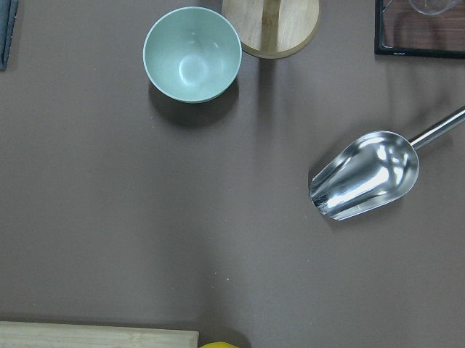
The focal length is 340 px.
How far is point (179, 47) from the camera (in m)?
0.499
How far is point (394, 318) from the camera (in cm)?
47.2
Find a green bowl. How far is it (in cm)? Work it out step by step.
Position in the image: (192, 54)
Opposite edges: (142, 55), (242, 55)
Apparent size = 242 - 142 = 100 px
Physical size ~ 13.5 cm
Distance from the camera = focal length * physical size / apparent size = 340 * 13.5 / 100 = 45.9 cm
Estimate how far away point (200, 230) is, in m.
0.487
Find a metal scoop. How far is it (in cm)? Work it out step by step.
Position in the image: (367, 175)
Opposite edges: (379, 131), (404, 195)
Apparent size = sqrt((404 - 379)**2 + (195 - 131)**2) = 69 px
Physical size ~ 9.4 cm
Distance from the camera = focal length * physical size / apparent size = 340 * 9.4 / 69 = 46.3 cm
